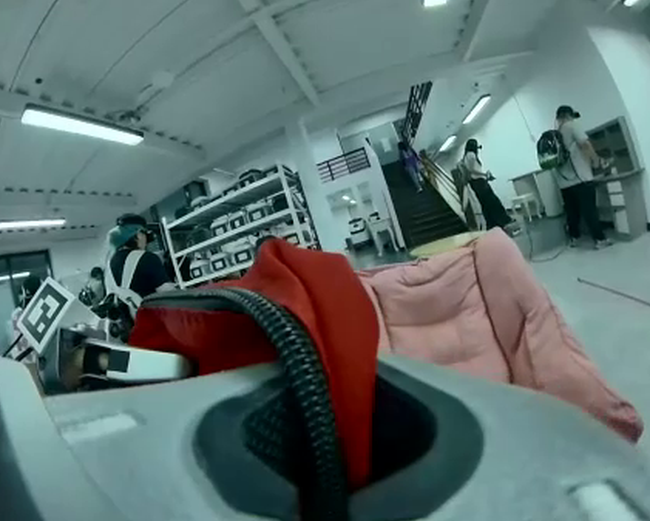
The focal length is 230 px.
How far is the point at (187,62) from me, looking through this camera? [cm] around 149.6 centimeters
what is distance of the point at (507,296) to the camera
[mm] around 582 millimeters
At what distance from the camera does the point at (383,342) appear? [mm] around 754 millimeters
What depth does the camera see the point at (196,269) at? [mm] around 3196 millimeters
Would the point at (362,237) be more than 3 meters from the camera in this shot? yep
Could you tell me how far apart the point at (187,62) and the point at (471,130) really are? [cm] around 555.8 centimeters
